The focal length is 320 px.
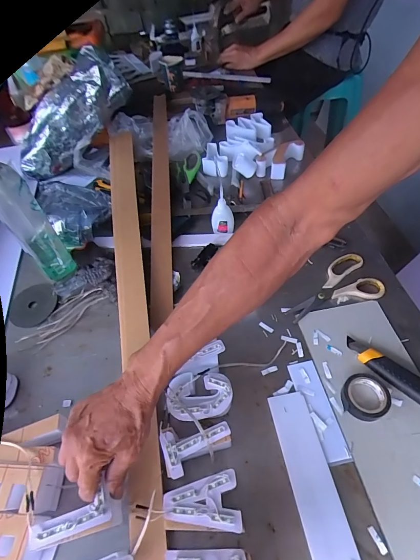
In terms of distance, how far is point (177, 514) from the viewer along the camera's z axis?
0.342 m

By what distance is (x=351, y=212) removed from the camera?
29.3cm

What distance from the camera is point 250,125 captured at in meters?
0.857

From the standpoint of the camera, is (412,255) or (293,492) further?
(412,255)

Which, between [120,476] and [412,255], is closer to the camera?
[120,476]

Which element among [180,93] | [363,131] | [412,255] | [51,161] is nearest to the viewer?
[363,131]

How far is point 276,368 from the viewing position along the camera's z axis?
0.481 metres

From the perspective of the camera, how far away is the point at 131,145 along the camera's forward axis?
842mm

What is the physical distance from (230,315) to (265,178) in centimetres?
53.6

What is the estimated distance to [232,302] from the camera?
0.334 m

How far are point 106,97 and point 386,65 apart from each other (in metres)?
1.150

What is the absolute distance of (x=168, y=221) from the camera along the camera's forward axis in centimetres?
67.8

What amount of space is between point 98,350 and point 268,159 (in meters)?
0.582

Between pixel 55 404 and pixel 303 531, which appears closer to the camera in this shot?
pixel 303 531

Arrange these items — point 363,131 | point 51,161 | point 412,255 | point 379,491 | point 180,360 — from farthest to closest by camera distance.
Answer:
point 412,255, point 51,161, point 379,491, point 180,360, point 363,131

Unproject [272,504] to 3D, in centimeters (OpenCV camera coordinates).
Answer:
(7.6, 27.1, 38.2)

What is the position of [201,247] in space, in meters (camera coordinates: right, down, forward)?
(-0.017, -0.066, 0.642)

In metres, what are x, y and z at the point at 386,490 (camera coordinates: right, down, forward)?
(0.209, 0.249, 0.375)

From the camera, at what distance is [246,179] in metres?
0.763

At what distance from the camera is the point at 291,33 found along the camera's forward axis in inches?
41.25

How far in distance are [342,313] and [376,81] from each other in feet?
3.868

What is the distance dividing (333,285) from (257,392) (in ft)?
0.773

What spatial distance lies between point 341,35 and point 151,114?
713mm
